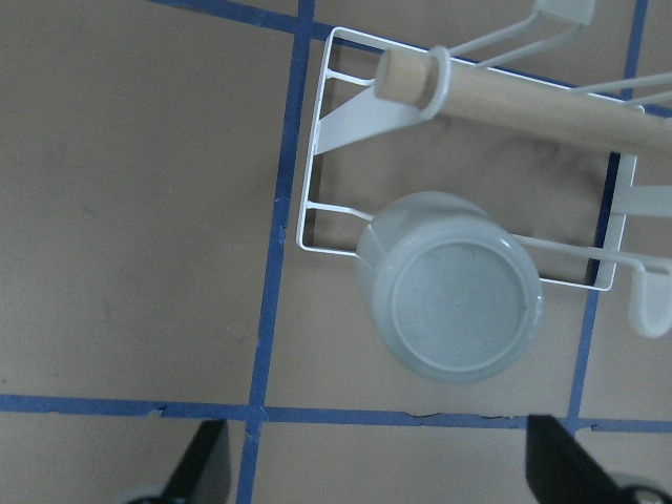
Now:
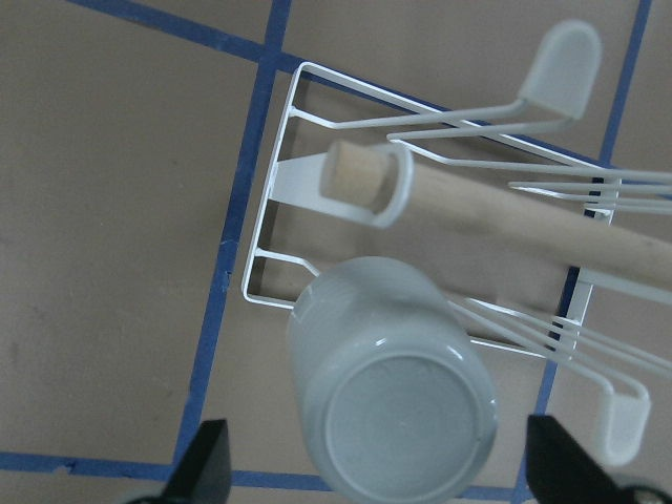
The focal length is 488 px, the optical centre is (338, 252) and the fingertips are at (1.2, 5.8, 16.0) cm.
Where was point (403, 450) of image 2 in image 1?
[461, 326]
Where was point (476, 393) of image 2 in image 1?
[517, 268]
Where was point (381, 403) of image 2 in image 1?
[437, 287]
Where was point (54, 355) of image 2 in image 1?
[139, 310]
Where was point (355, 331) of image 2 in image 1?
[409, 230]
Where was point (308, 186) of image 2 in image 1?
[353, 123]
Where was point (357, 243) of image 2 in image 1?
[399, 189]
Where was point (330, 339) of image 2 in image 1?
[388, 243]
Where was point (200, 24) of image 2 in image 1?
[240, 4]
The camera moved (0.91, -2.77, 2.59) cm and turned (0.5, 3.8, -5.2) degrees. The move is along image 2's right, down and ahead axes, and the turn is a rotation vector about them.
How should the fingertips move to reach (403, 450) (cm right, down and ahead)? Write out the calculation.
Same point in image 1: (461, 326)
Lens distortion: small
Without the rotation = (461, 326) rotated by (-0.5, -3.8, 5.2) degrees = (420, 339)
Parallax in y = 339 − 450 = -111 px
Pixels from centre = 339 − 252 = 87 px
Depth = (focal length × move down − pixels from centre × move ahead) / parallax = (488 × (-2.77) − 87 × 2.59) / (-111) = (-1351.76 − 225.33) / (-111) = -1577.09 / (-111) = 14.2 cm
Right of the camera = (x − centre x) × depth / focal length = (403 − 338) × 14.2 / 488 = 1.9 cm
Down from the camera = (y − centre y) × depth / focal length = (450 − 252) × 14.2 / 488 = 5.8 cm
From the fingertips = (right, down, depth) − fingertips = (1.9, 5.8, 14.2) − (1.2, 5.8, 16.0) = (0.7, 0.0, -1.8) cm
Is that point where the fingertips would close? yes
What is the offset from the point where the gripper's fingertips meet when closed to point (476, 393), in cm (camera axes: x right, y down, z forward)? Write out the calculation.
Same point in image 1: (517, 268)
Lens distortion: small
Without the rotation = (517, 268) rotated by (-0.5, -3.8, 5.2) degrees = (479, 286)
Parallax in y = 286 − 393 = -107 px
Pixels from centre = 286 − 252 = 34 px
Depth = (focal length × move down − pixels from centre × move ahead) / parallax = (488 × (-2.77) − 34 × 2.59) / (-107) = (-1351.76 − 88.06) / (-107) = -1439.82 / (-107) = 13.5 cm
Right of the camera = (x − centre x) × depth / focal length = (476 − 338) × 13.5 / 488 = 3.8 cm
Down from the camera = (y − centre y) × depth / focal length = (393 − 252) × 13.5 / 488 = 3.9 cm
From the fingertips = (right, down, depth) − fingertips = (3.8, 3.9, 13.5) − (1.2, 5.8, 16.0) = (2.6, -1.9, -2.5) cm
Is that point where the fingertips would close? no
